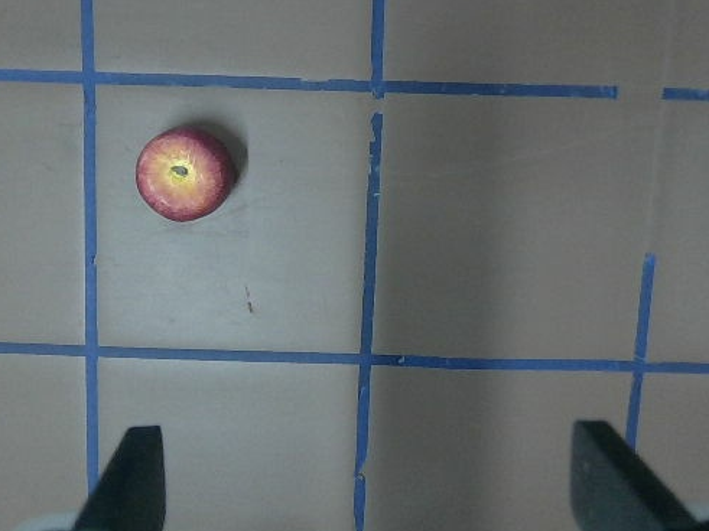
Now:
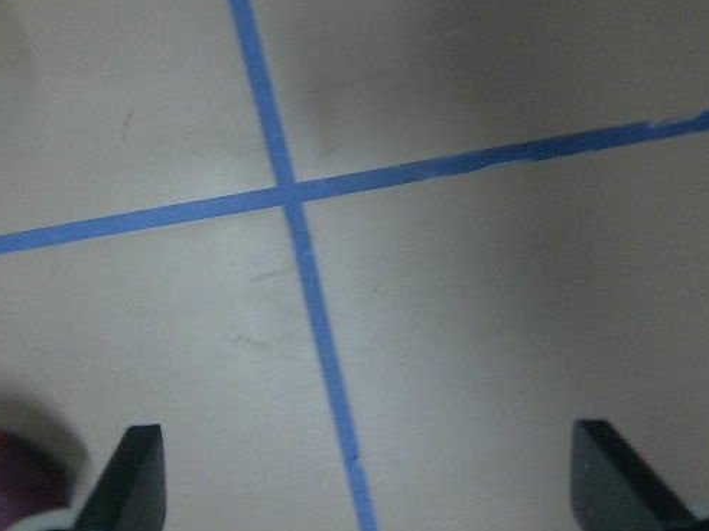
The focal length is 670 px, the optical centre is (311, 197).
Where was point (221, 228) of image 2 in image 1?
[43, 90]
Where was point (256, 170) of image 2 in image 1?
[72, 59]
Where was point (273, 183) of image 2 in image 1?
[80, 69]
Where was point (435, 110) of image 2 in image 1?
[181, 48]
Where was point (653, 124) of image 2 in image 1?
[300, 84]
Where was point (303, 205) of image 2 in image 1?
[95, 86]
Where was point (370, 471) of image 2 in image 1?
[102, 269]
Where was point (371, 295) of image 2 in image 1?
[125, 151]
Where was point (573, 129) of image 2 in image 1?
[256, 77]
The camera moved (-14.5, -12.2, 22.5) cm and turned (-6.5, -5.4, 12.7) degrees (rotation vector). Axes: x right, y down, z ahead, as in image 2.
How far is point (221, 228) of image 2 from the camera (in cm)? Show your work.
In image 1: (43, 90)
Lens distortion: small
Corrected for the turn = (43, 90) rotated by (6.5, 5.4, -12.7) degrees = (84, 70)
Shift in y = 70 − 228 = -158 px
Pixels from centre = 70 − 197 = -127 px
Depth = (focal length × move down − pixels from centre × move ahead) / shift = (670 × (-12.2) − (-127) × 22.5) / (-158) = (-8174 − (-2857.5)) / (-158) = -5316.5 / (-158) = 33.6 cm
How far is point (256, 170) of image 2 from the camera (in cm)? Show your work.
In image 1: (72, 59)
Lens distortion: small
Corrected for the turn = (72, 59) rotated by (6.5, 5.4, -12.7) degrees = (103, 33)
Shift in x = 103 − 256 = -153 px
Pixels from centre = 103 − 311 = -208 px
Depth = (focal length × move right − pixels from centre × move ahead) / shift = (670 × (-14.5) − (-208) × 22.5) / (-153) = (-9715 − (-4680)) / (-153) = -5035 / (-153) = 32.9 cm
